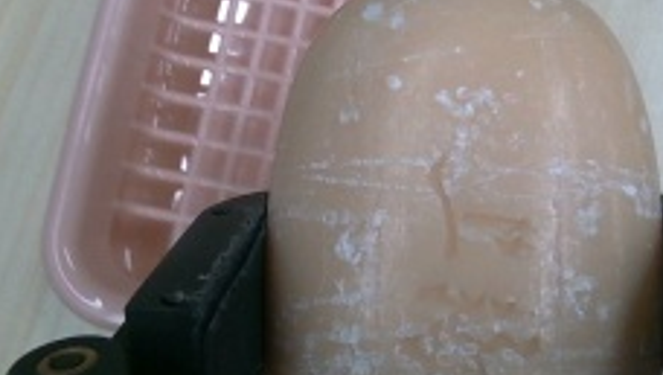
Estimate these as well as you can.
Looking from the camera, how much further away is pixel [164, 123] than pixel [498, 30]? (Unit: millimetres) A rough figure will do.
84 millimetres
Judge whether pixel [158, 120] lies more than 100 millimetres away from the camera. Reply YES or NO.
YES
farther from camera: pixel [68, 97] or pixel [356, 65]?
pixel [68, 97]
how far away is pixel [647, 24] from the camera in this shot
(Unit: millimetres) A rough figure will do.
171 millimetres
